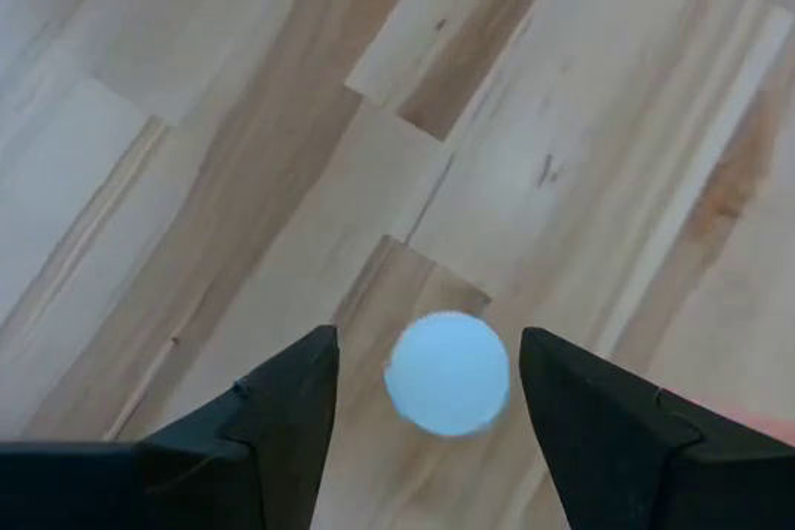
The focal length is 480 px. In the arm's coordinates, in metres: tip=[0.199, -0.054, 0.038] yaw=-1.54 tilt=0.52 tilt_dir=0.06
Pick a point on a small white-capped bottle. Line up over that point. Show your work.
Small white-capped bottle: pixel (447, 374)
Spot straight below the gripper: (439, 351)
Offset right in the picture ≈ 0.001 m
Offset up in the picture ≈ -0.005 m
Picture right, in the arm's axes = (cos(yaw), sin(yaw)) = (cos(-1.54), sin(-1.54)) = (0.031, -1.000)
Picture up, in the arm's axes = (-sin(yaw), cos(yaw)) = (1.000, 0.031)
Move = offset right * picture right + offset up * picture up = 0.001 * (0.031, -1.000) + (-0.005) * (1.000, 0.031) = (-0.005, -0.001) m
Goal = tip + move = (0.199, -0.054) + (-0.005, -0.001) = (0.194, -0.055) m
Distance to move = sqrt((-0.005)^2 + (-0.001)^2) = 0.005 m
Already lined up (within 0.02 m)? 0.005 < 0.02, so yes
